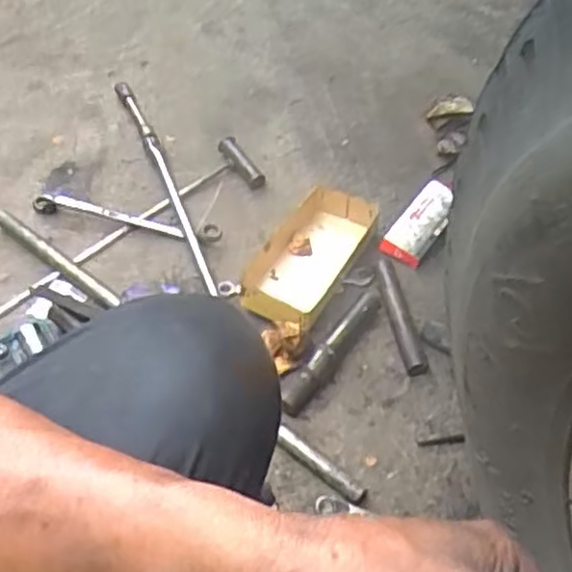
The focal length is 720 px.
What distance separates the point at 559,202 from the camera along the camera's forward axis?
27.9 cm

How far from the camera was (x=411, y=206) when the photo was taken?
0.938m

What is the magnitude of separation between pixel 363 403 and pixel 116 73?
2.167 feet

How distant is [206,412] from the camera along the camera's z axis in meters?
0.334

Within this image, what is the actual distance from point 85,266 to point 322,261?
304mm

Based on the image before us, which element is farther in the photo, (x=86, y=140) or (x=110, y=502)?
(x=86, y=140)

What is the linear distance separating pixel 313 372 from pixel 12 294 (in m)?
0.380

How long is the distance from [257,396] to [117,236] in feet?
2.104

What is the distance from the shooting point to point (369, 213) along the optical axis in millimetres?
937

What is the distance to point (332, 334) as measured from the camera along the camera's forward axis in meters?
0.843

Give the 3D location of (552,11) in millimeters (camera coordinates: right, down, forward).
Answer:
(110, -113, 288)

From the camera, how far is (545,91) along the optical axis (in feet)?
0.958

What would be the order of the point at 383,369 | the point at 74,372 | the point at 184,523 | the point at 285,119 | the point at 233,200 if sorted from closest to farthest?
the point at 184,523
the point at 74,372
the point at 383,369
the point at 233,200
the point at 285,119

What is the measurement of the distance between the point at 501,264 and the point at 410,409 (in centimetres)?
48.5

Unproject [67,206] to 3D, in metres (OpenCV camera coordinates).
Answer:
(-0.287, -0.105, 0.948)

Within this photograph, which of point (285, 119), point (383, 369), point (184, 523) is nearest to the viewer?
point (184, 523)

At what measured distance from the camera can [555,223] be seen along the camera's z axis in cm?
28.8

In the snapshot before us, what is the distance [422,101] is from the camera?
1.119m

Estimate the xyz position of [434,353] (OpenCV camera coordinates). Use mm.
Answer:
(176, 80, 846)

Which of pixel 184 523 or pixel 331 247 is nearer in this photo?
pixel 184 523

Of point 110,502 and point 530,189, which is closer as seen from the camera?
point 110,502

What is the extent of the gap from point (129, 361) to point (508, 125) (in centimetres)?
21.0

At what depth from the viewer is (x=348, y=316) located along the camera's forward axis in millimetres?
861
